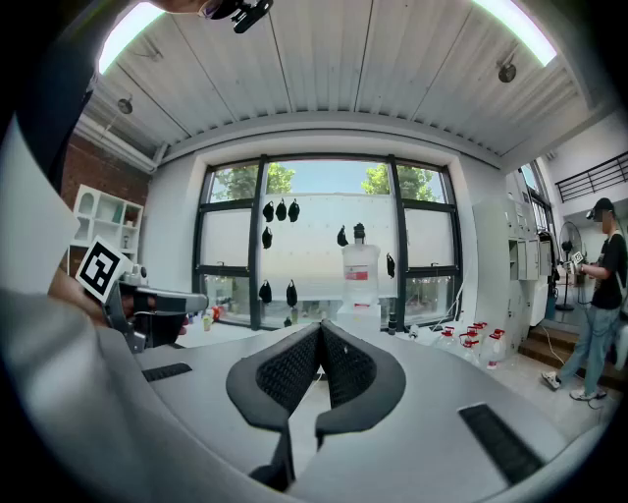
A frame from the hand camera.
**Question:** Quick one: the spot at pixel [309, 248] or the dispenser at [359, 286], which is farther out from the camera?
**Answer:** Of the dispenser at [359, 286] and the spot at pixel [309, 248], the one with the larger depth is the spot at pixel [309, 248].

